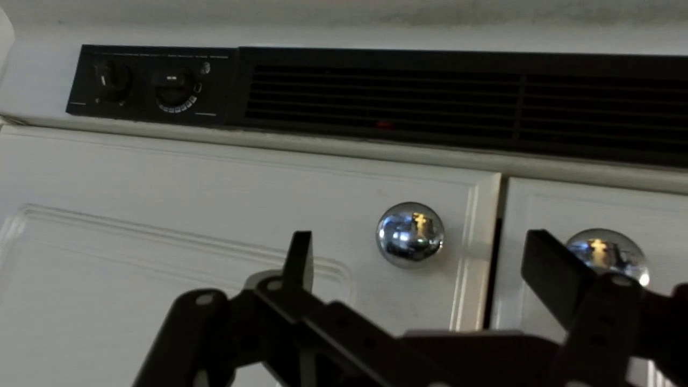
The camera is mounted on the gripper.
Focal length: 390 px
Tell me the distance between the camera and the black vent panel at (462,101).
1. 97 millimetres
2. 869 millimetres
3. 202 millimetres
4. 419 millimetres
3
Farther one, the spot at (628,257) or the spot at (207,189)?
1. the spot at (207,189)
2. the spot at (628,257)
1
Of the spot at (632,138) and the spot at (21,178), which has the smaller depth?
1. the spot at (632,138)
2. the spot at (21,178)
1
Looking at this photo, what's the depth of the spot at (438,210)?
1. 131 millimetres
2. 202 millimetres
2
